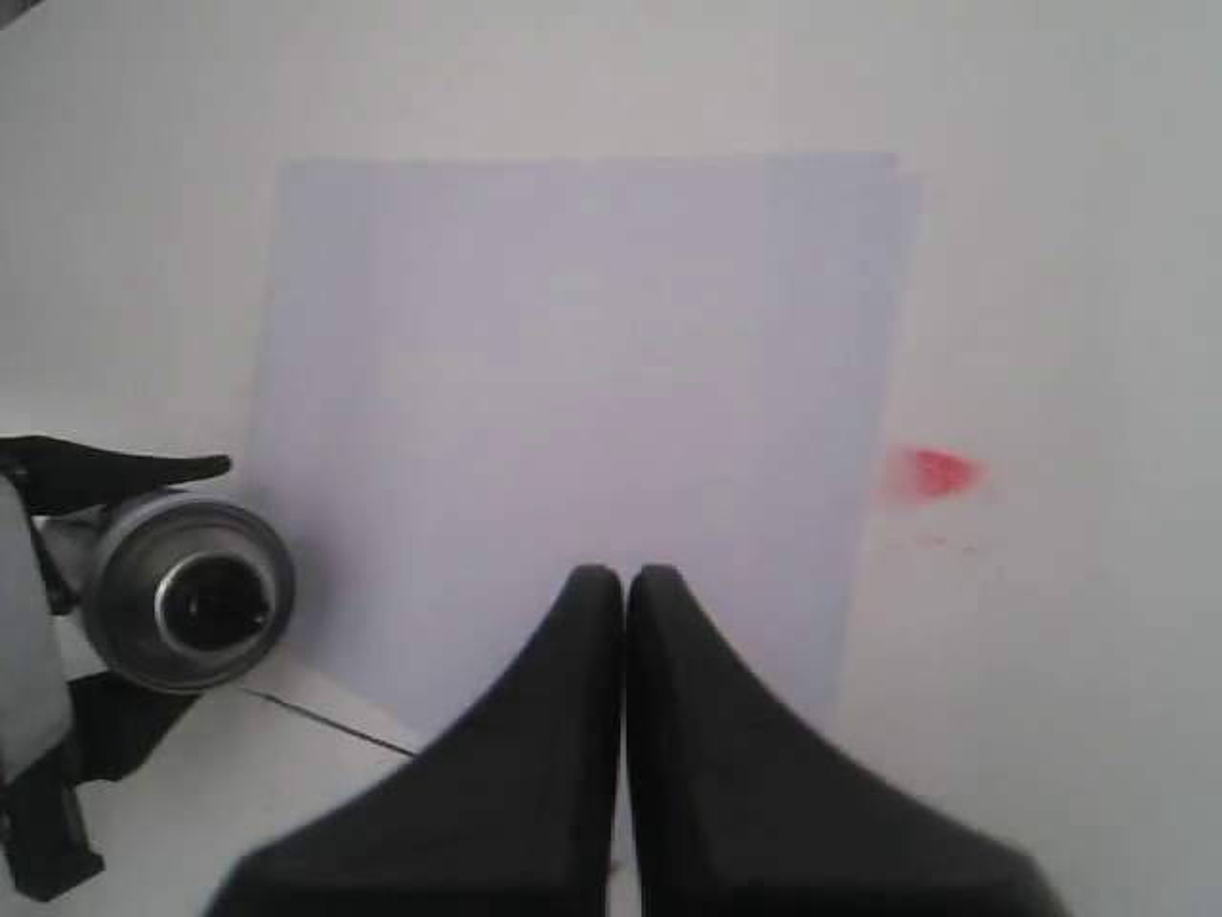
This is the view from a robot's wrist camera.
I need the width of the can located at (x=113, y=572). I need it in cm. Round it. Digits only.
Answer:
6
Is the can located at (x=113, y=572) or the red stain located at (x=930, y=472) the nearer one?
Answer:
red stain
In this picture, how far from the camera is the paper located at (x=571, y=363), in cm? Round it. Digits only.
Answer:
31
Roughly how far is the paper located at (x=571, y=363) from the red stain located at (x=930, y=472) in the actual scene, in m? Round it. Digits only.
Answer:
0.12
